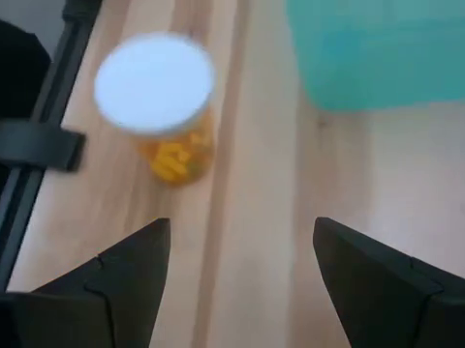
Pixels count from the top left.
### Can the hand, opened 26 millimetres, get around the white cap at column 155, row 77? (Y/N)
N.

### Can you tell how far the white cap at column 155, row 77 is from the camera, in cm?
Approximately 11.7 centimetres.

